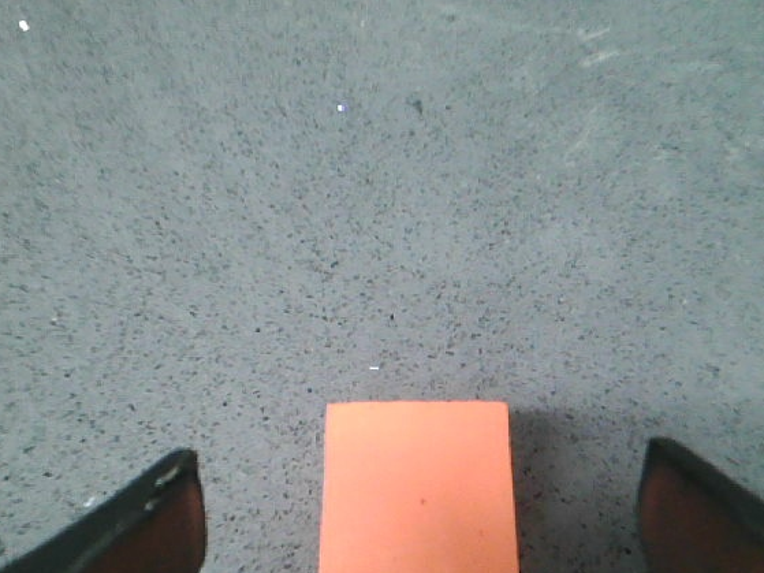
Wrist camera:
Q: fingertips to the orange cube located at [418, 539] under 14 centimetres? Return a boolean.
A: True
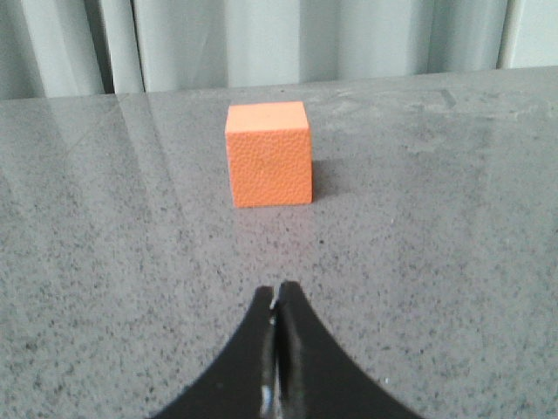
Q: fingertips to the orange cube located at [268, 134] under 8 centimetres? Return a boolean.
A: False
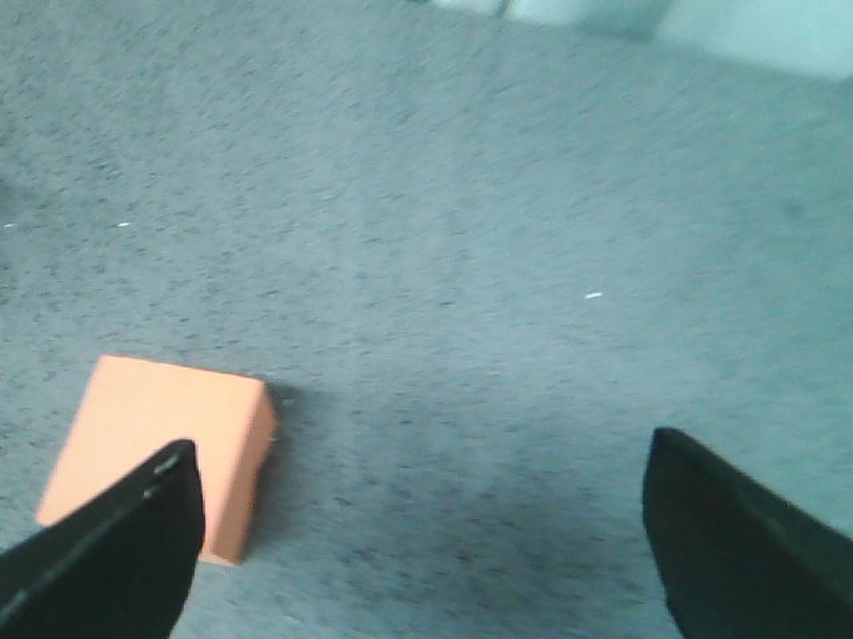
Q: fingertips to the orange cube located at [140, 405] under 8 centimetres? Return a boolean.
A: False
